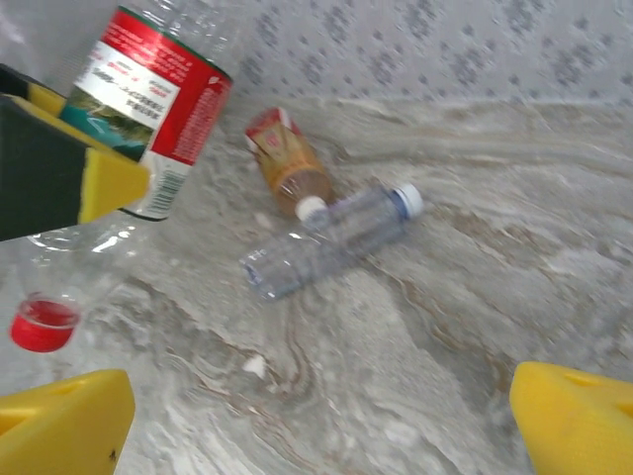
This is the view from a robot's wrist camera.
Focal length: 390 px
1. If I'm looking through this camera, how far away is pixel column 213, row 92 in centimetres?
20.4
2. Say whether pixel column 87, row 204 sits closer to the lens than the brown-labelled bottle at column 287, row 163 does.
Yes.
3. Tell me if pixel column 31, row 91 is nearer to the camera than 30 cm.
Yes.
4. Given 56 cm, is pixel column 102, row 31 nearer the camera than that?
Yes.
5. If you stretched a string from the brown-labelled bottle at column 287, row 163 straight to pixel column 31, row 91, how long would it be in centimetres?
23.9
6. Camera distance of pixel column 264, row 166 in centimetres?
43.4
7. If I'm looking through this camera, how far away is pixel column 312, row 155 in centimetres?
42.5
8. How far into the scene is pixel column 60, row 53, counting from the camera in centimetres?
39.8
